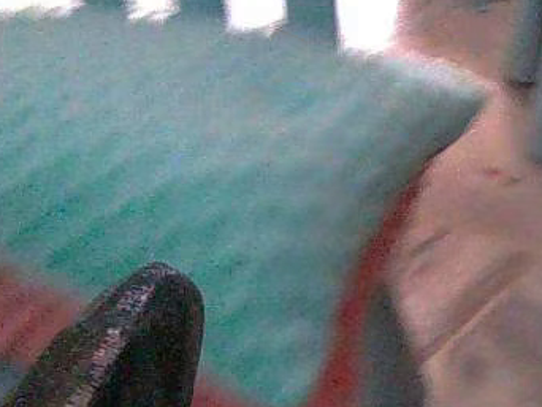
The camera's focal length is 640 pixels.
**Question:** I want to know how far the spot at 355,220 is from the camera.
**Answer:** About 290 mm.

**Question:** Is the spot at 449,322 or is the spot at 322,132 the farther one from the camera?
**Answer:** The spot at 449,322.

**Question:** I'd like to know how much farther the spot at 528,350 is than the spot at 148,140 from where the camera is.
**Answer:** About 434 mm.

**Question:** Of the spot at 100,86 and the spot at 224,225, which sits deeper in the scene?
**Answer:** The spot at 100,86.

